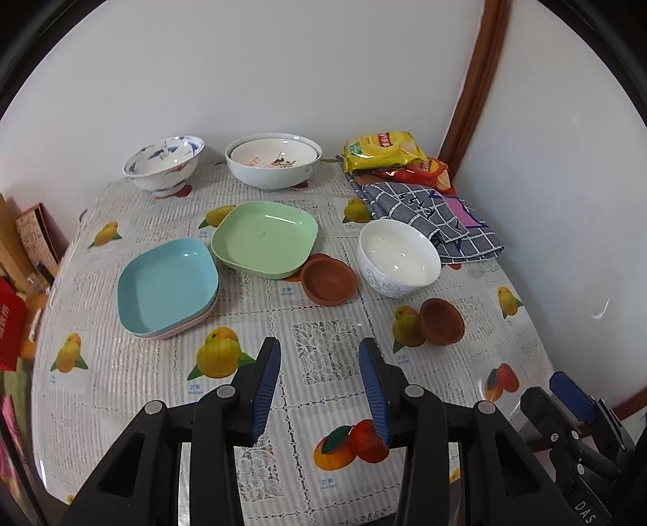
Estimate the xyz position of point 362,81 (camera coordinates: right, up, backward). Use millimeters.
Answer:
(101, 476, -443)

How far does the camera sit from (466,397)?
10.37 inches

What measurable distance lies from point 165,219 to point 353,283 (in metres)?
0.345

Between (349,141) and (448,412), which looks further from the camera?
(349,141)

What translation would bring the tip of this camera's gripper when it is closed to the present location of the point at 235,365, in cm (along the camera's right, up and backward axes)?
(-9.3, -5.9, -12.5)

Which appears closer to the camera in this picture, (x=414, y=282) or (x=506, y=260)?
(x=414, y=282)

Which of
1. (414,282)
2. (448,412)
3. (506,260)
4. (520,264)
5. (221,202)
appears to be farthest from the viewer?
(506,260)

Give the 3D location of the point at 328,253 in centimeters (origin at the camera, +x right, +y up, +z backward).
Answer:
(1.3, 4.3, -37.7)

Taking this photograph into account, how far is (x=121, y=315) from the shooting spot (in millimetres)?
229

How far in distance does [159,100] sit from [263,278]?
0.484m

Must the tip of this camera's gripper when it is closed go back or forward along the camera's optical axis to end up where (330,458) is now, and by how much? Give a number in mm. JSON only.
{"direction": "forward", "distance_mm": 78}

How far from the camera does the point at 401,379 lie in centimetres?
8.6

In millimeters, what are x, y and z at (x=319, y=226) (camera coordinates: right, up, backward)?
(0, 92, -413)

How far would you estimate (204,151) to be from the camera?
1.614 feet

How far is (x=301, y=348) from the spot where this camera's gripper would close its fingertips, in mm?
158

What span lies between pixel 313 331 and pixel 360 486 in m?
0.192

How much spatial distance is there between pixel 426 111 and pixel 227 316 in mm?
700

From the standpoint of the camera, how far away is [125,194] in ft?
1.340

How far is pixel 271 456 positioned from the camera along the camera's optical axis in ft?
0.663

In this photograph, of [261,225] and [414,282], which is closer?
[414,282]

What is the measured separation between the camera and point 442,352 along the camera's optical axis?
30.1cm

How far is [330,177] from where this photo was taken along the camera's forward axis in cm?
52.5

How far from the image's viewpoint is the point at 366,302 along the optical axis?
335 millimetres

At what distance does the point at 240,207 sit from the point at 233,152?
0.564 ft

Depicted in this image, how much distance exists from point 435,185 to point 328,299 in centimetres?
39.8

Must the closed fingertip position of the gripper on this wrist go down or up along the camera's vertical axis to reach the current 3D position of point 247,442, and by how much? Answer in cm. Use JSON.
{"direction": "down", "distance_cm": 1.7}

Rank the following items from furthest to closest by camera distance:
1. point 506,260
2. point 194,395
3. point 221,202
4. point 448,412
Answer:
1. point 506,260
2. point 221,202
3. point 194,395
4. point 448,412
